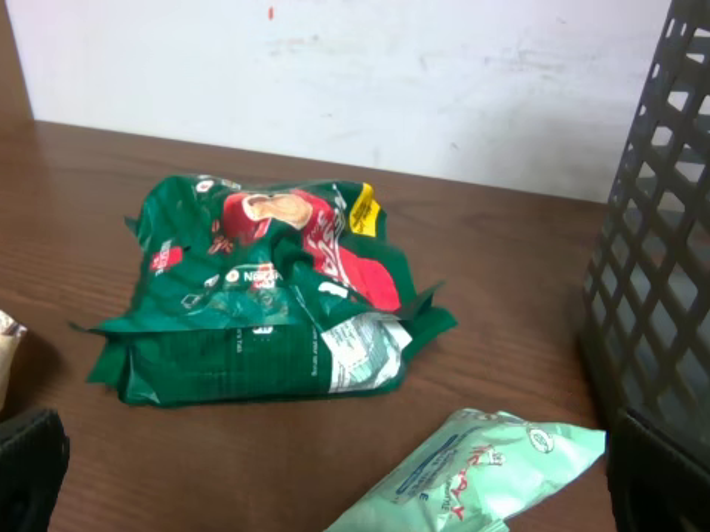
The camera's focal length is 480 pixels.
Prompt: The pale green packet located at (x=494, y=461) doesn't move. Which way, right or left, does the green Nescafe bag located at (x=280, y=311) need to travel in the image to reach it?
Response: right

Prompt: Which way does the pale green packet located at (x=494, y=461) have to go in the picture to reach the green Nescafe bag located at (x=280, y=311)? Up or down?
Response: up

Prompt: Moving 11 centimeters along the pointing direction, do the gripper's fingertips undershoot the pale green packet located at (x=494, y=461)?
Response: no

